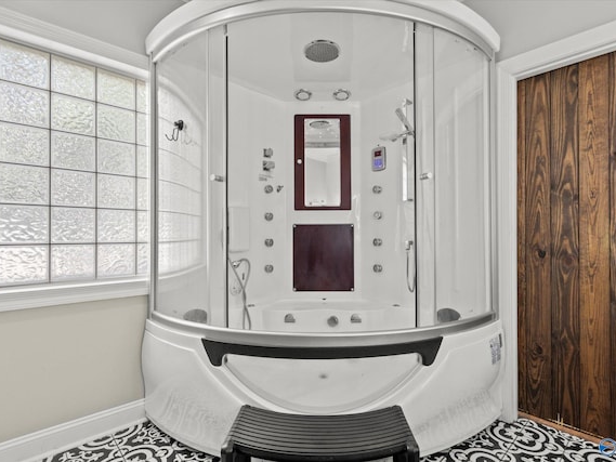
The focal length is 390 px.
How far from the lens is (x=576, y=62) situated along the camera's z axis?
1.95 m

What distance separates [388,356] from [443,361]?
281 millimetres

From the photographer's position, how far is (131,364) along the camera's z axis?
87.5 inches

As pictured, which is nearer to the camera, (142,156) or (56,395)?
(56,395)

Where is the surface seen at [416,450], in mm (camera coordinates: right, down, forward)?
(349, 707, 1233)

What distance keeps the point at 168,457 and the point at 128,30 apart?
2.26 metres

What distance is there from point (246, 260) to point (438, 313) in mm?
1096

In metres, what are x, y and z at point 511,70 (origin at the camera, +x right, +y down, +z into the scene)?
(1.14, -0.90, 2.13)

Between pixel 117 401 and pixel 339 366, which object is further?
pixel 117 401

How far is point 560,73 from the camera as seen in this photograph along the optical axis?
2.03m

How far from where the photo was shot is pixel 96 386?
2112 mm

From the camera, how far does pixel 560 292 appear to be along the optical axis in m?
2.05

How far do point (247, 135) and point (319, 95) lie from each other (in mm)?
610

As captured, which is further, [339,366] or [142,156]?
[142,156]

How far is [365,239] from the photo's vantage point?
2.43 m

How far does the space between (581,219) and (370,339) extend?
1290mm

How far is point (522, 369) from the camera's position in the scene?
7.30ft

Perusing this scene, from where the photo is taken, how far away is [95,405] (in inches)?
82.9

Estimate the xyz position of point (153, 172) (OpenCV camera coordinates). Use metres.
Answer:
(-0.90, -0.34, 2.27)

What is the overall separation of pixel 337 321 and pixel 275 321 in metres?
0.39

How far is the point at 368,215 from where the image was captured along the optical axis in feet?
8.21
